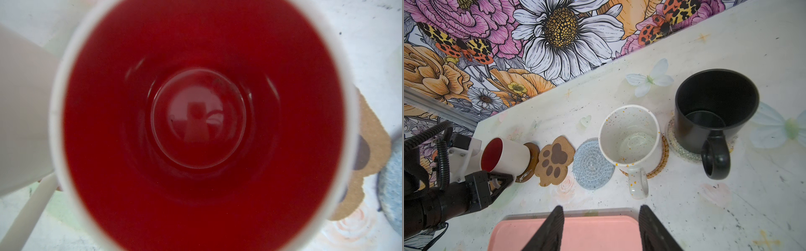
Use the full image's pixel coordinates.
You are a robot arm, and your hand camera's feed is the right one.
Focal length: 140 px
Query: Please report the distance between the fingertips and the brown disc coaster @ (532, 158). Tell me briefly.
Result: approx 356 mm
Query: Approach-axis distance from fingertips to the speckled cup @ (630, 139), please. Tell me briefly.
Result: The speckled cup @ (630, 139): 190 mm.
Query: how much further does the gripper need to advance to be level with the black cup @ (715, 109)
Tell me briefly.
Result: Approx. 157 mm.
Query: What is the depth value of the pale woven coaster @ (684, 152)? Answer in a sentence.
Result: The pale woven coaster @ (684, 152) sits about 247 mm away.
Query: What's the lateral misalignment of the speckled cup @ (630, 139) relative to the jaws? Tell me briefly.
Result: From here, 63 mm to the right.
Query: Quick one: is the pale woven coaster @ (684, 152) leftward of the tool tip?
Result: no
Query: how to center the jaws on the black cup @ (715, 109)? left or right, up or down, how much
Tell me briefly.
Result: 189 mm to the right and 17 mm up.
